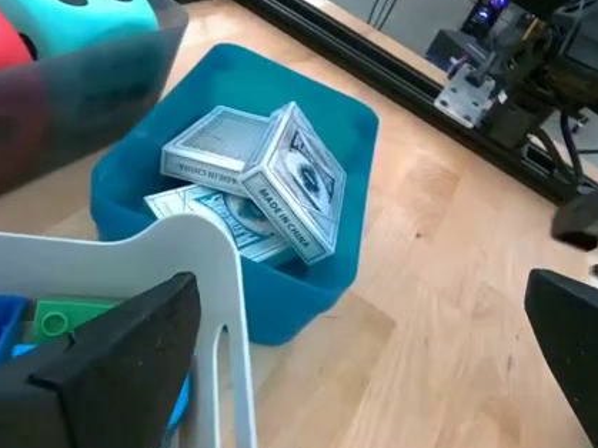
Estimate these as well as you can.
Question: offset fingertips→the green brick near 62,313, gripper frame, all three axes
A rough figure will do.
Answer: Move the gripper 4 in left, 2 in down and 2 in forward.

